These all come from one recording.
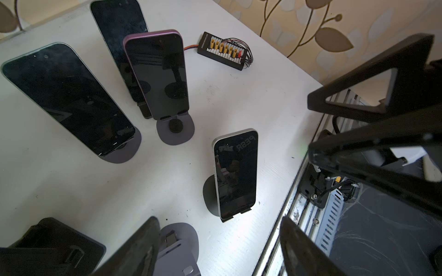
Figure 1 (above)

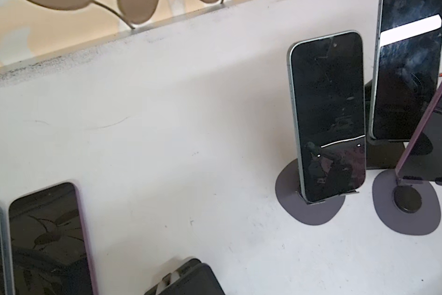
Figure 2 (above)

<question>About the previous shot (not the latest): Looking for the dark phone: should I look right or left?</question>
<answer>left</answer>
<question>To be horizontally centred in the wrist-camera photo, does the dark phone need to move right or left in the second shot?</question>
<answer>left</answer>
